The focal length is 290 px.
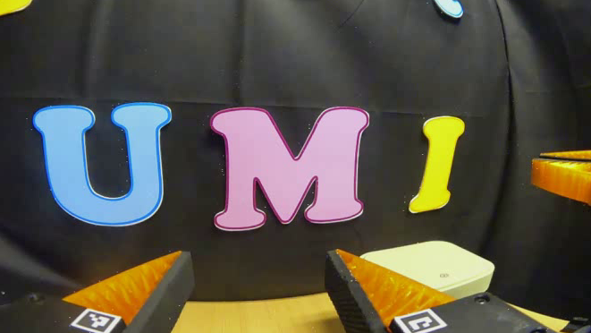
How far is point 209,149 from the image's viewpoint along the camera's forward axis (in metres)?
0.57

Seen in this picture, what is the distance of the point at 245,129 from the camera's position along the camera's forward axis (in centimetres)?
57.8

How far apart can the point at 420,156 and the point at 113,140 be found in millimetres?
721

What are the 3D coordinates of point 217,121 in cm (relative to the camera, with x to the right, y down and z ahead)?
(-15.8, -10.3, 56.0)

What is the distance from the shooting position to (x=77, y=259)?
0.55 metres

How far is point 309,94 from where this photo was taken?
1.951ft

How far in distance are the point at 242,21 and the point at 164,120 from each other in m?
0.29

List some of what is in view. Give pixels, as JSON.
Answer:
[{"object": "bin lid", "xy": [432, 265]}]

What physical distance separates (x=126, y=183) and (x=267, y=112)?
0.35m

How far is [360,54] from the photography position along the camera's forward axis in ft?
2.00

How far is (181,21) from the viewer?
19.45 inches

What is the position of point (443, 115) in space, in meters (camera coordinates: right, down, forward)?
(0.397, -0.137, 0.674)

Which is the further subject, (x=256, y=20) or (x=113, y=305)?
(x=256, y=20)

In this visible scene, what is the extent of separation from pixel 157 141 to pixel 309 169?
13.09 inches

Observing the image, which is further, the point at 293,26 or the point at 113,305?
the point at 293,26

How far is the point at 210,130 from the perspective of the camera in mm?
562

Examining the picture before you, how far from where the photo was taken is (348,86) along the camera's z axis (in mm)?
615

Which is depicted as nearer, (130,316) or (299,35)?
(130,316)
